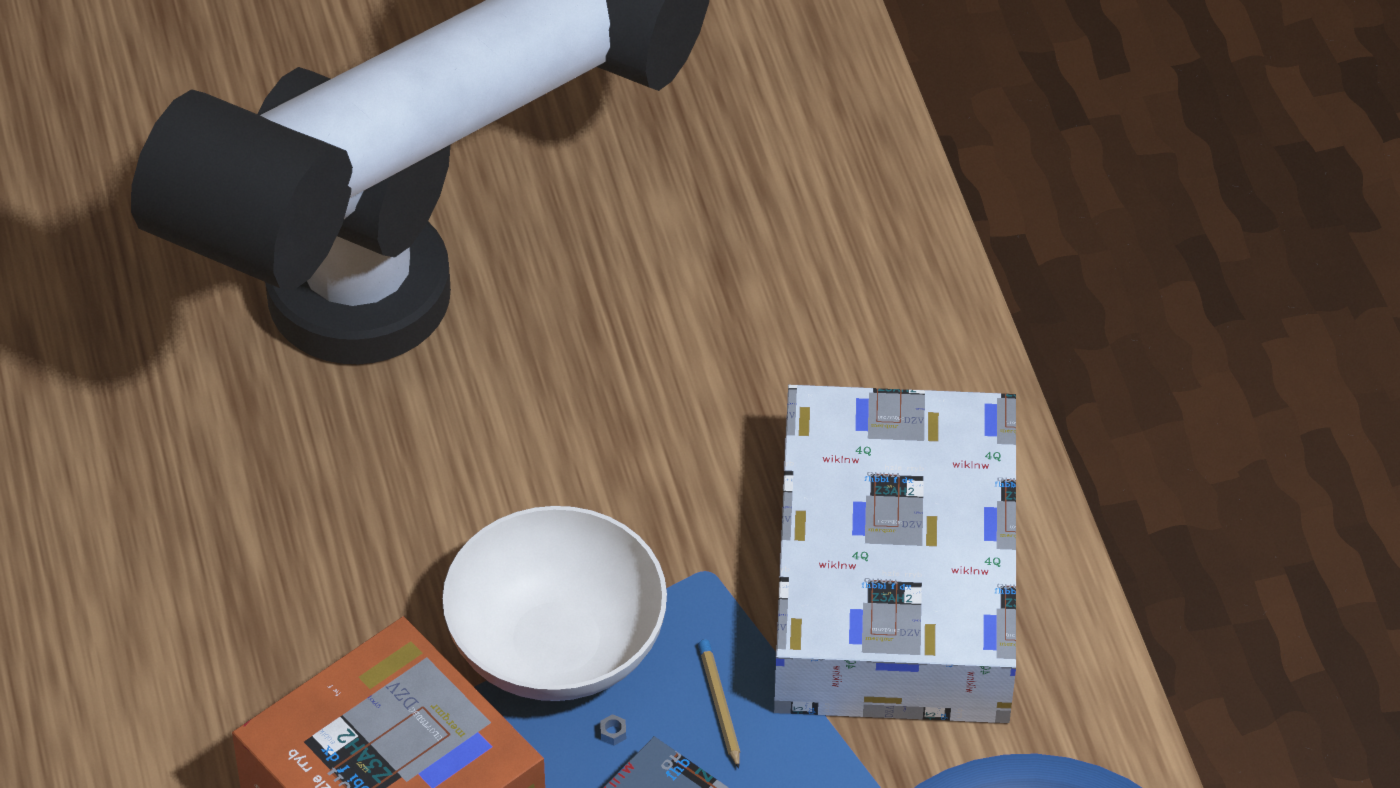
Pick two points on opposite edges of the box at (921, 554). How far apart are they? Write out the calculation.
True size ~ 14.9 cm
Edge pixels: (781, 548), (1015, 558)
Size in the image = sqrt((1015 - 781)**2 + (558 - 548)**2) = 234 px
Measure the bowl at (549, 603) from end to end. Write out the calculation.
True size ~ 14.2 cm
Edge pixels: (443, 603), (665, 603)
Size in the image = 665 - 443 = 222 px
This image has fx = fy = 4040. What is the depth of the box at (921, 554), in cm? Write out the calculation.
Distance = focal length * true size / size in the image = 4040 * 14.9 / 234 = 257.2 cm
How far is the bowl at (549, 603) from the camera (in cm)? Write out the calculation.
Distance = focal length * true size / size in the image = 4040 * 14.2 / 222 = 258.4 cm
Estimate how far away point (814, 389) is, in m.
2.66
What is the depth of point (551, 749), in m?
2.57
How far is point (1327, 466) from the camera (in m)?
3.63
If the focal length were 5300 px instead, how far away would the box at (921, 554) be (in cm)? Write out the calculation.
Distance = focal length * true size / size in the image = 5300 * 14.9 / 234 = 337.5 cm
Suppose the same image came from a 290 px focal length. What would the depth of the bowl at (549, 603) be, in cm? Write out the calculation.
Distance = focal length * true size / size in the image = 290 * 14.2 / 222 = 18.5 cm
